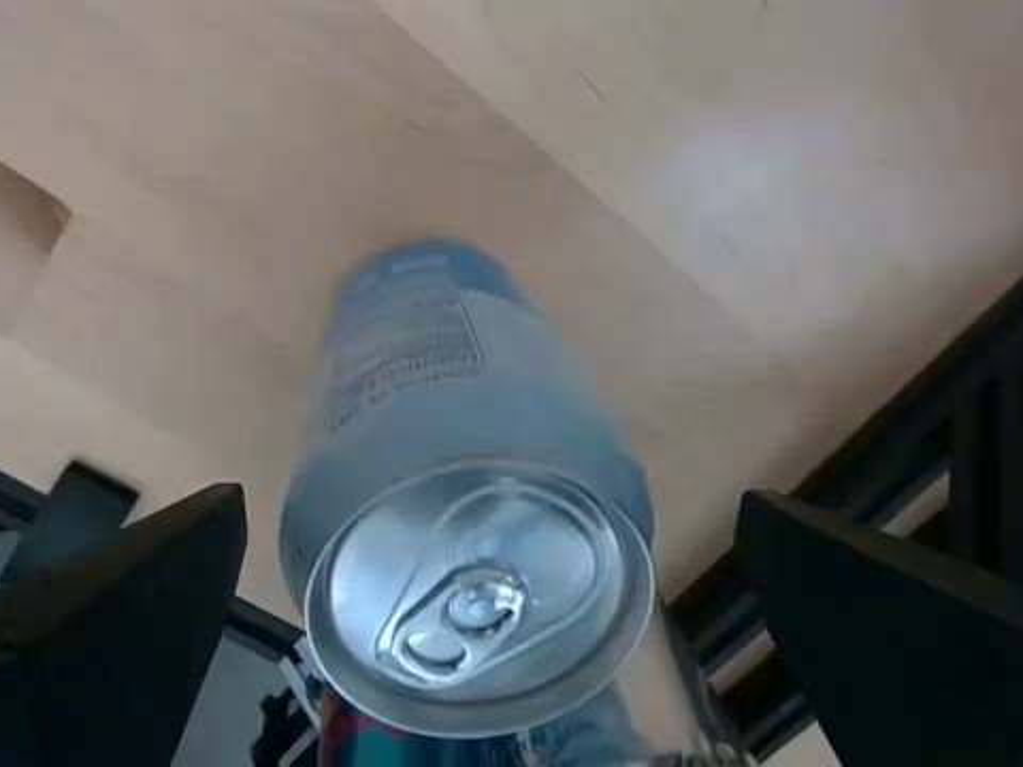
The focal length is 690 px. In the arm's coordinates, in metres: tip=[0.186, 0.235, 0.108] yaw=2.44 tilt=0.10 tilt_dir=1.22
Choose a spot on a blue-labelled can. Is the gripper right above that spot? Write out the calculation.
Blue-labelled can: pixel (469, 512)
Where the gripper would land: (494, 504)
Offset right in the image ≈ -0.004 m
Offset up in the image ≈ 0.003 m
Image right, in the arm's axes = (cos(yaw), sin(yaw)) = (cos(2.44), sin(2.44)) = (-0.764, 0.645)
Image up, in the arm's axes = (-sin(yaw), cos(yaw)) = (-0.645, -0.764)
Move = offset right * image right + offset up * image up = -0.004 * (-0.764, 0.645) + 0.003 * (-0.645, -0.764) = (0.001, -0.005) m
New position = tip + move = (0.186, 0.235) + (0.001, -0.005) = (0.187, 0.230) m
Distance to move = sqrt(0.001^2 + (-0.005)^2) = 0.005 m
Lined up (within 0.02 m)? 0.005 < 0.02, so yes
